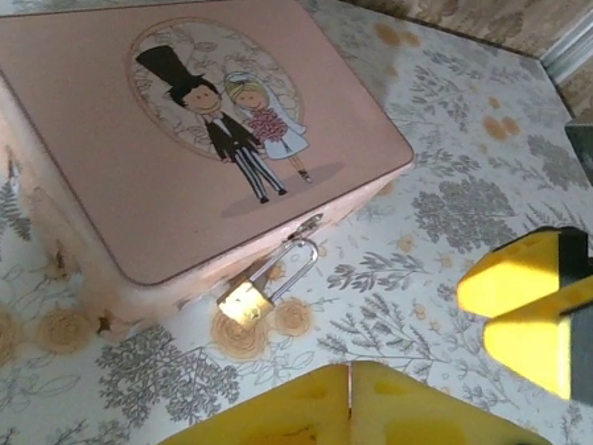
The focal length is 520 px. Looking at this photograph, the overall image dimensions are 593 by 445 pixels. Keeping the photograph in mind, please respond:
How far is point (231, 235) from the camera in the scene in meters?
0.286

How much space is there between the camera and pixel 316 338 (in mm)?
377

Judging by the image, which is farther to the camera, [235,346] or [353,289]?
[353,289]

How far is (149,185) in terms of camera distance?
279 mm

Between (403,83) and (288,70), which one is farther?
(403,83)

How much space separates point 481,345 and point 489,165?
0.238 metres

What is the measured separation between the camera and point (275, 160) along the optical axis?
32.7 cm

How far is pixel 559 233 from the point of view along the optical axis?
0.883 feet

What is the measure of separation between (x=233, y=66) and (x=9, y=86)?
0.135 metres

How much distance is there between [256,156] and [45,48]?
130 mm

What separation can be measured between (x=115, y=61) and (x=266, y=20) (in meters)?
0.131

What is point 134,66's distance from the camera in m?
0.312

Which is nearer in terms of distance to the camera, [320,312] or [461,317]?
[320,312]

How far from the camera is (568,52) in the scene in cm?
80.3

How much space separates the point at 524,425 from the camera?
42.3 cm

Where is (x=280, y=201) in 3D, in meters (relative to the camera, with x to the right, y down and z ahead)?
(-0.009, -0.013, 0.312)

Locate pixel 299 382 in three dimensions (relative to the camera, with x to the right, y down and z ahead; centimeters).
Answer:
(0.1, 2.6, 8.5)
